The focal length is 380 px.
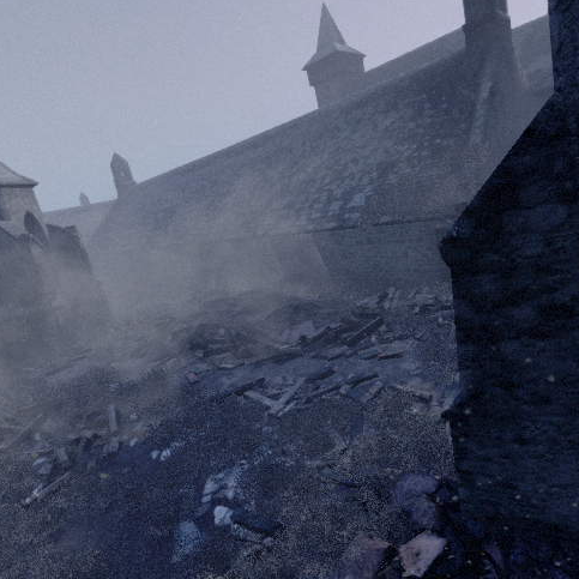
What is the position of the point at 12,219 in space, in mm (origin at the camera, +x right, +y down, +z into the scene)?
(-11434, -2944, 16832)

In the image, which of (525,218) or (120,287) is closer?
(525,218)

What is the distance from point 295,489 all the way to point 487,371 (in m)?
3.98

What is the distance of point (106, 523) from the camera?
22.7ft

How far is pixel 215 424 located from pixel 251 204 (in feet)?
53.9

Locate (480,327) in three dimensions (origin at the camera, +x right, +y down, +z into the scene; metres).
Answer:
(1.86, 0.37, 3.61)

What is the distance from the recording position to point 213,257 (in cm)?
2487

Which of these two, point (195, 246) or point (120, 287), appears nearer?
point (195, 246)

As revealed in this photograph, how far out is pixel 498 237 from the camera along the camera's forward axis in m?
3.26

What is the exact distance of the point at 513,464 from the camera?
12.9 ft

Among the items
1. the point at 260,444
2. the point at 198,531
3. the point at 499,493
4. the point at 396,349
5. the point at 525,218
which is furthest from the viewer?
the point at 396,349

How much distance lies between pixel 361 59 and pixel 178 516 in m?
39.1

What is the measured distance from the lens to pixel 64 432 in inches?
404

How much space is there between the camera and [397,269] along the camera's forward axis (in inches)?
589

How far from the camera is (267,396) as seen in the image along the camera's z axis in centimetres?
953

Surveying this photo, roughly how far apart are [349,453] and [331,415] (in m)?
1.12

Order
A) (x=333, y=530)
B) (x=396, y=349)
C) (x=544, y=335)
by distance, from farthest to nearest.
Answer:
(x=396, y=349) → (x=333, y=530) → (x=544, y=335)

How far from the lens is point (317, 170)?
64.0 feet

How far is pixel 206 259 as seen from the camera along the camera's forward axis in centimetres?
2565

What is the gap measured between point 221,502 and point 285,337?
20.7 feet

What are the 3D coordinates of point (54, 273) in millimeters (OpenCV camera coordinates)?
(-11067, -799, 19179)

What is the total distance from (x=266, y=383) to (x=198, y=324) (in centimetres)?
602

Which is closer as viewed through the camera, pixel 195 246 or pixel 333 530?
pixel 333 530
